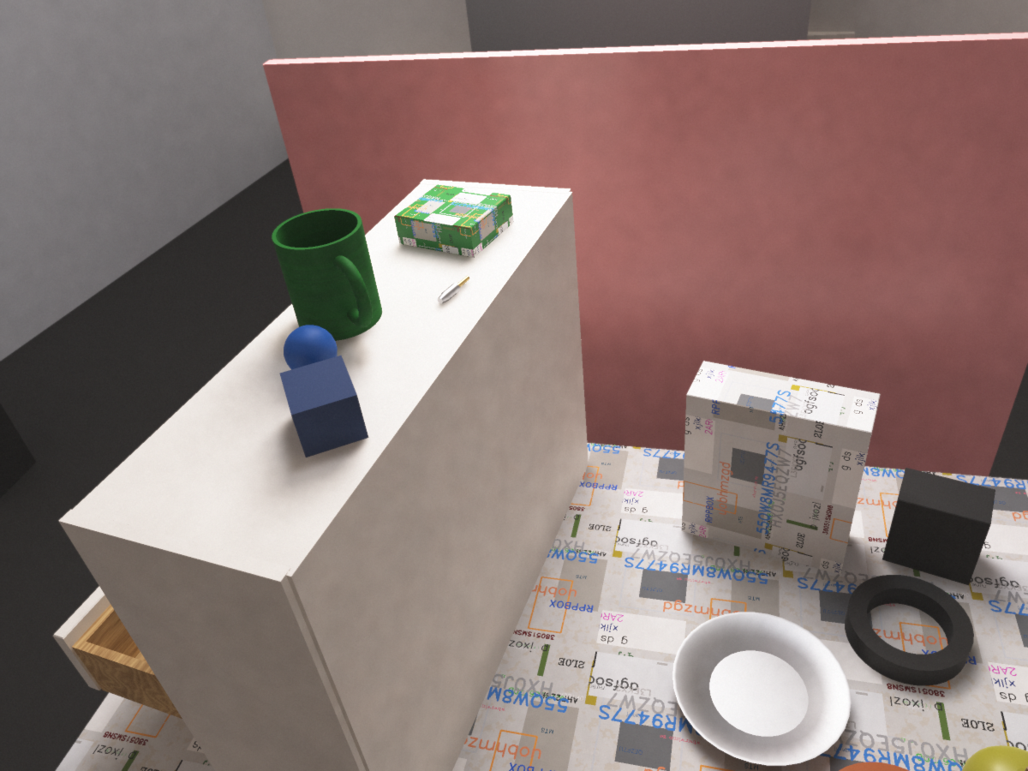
> How far apart, point to point, are the ball at pixel <308, 346> and the box at pixel <454, 219>? Measure in centimeters.
Approximately 21.1 cm
> What's the length of the vector from the surface at <805, 21> to the plug at pixel <451, 290>? Measure in centimeters.
Approximately 138.3 cm
> So how far away from us is the ball at pixel <308, 346> in this picture? Measure in centimeters.
Approximately 57.6 cm
> I want the one farther from the camera, the box at pixel <454, 219> or the surface at <805, 21>.
The surface at <805, 21>
> please estimate depth for the plug at pixel <451, 290>
Measure in centimeters.
Approximately 66.9 cm
> Compute the norm of the vector from the surface at <230, 188> to the surface at <469, 658>. Measure in centimeters.
Approximately 355.2 cm
